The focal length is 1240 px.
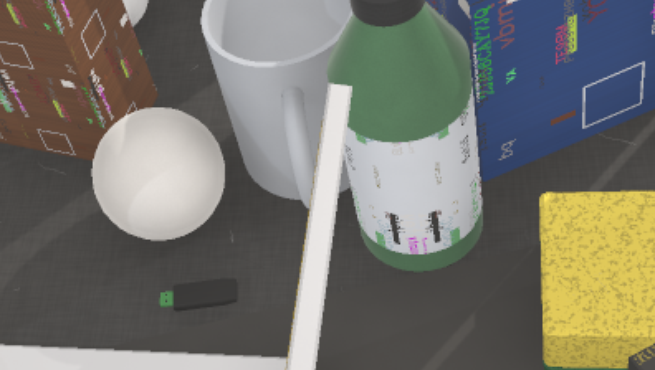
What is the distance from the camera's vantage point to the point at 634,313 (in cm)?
53.3

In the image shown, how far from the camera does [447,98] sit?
1.693ft

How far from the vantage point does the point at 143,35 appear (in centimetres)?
73.2

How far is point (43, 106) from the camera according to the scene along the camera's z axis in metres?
0.648

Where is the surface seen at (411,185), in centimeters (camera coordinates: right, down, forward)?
(3.6, 0.0, 55.1)

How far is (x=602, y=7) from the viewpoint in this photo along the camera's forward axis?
570mm

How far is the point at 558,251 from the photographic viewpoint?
0.556 m

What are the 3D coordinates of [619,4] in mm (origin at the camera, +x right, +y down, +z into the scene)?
(130, -81, 572)

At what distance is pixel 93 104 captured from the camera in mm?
631

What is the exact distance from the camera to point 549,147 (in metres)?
0.632

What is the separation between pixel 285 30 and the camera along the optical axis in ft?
2.111
